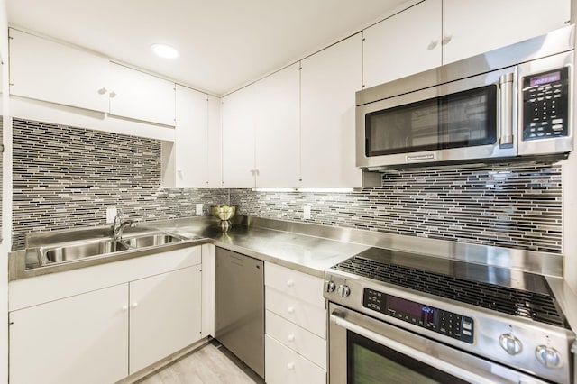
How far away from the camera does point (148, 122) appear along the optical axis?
6.73ft

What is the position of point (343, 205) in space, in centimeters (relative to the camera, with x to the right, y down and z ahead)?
(43, 11, 193)

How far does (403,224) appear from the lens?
5.29ft

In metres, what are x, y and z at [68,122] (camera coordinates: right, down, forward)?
(-1.48, -0.47, 1.67)

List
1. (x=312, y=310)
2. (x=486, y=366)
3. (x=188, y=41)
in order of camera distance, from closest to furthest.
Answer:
(x=486, y=366)
(x=312, y=310)
(x=188, y=41)

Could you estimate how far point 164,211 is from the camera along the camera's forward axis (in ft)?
8.00

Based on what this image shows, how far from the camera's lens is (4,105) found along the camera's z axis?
50.3 inches

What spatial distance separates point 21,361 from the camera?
1289 millimetres

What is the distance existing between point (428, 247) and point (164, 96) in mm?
2346

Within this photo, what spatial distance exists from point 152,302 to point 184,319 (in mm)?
311

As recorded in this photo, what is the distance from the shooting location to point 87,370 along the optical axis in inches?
58.4

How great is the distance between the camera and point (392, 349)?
3.44ft

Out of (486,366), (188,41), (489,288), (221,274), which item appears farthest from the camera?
(221,274)

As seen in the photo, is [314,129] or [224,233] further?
[224,233]

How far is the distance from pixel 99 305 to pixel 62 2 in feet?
5.61

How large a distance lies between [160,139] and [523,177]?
2485mm

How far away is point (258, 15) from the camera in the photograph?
142 cm

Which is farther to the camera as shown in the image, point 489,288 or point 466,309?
point 489,288

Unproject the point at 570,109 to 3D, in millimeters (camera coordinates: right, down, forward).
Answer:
(988, -289, 867)

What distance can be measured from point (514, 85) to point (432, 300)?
88 cm

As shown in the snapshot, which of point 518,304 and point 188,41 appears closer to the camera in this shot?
point 518,304

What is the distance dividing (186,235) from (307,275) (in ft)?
4.24

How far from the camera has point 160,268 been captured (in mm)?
1789
